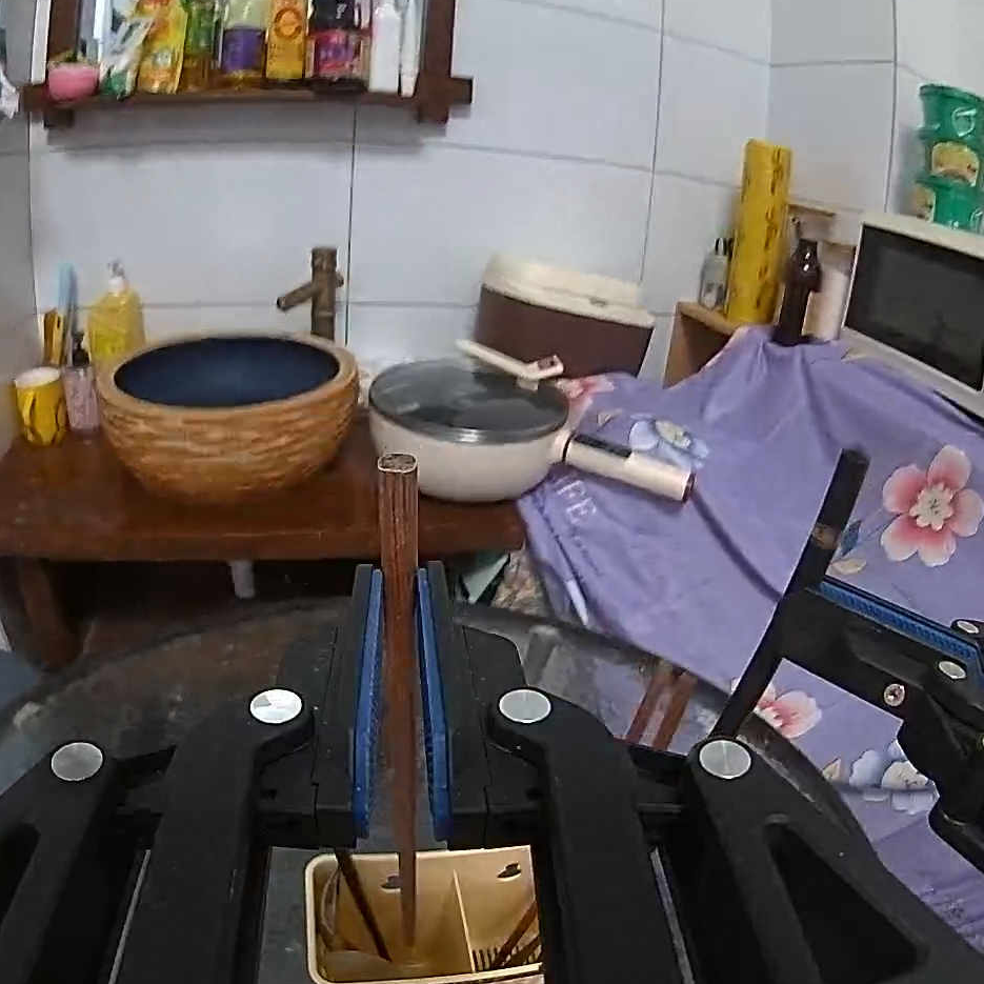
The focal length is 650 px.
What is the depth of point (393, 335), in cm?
119.6
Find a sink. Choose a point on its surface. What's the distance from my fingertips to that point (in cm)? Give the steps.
Where the fingertips would meet: pixel (401, 584), depth ≈ 13.1 cm
Sink: pixel (227, 416), depth ≈ 75.2 cm
Forward = object depth - fingertip depth = 75.2 - 13.1 = 62.1 cm
Right of the fingertips ≈ -20.8 cm
Down from the fingertips ≈ -3.4 cm
Total distance = √(forward² + right² + down²) = √(62.1² + (-20.8)² + (-3.4)²) = 65.6 cm
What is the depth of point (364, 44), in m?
0.90
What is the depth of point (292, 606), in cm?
65.6
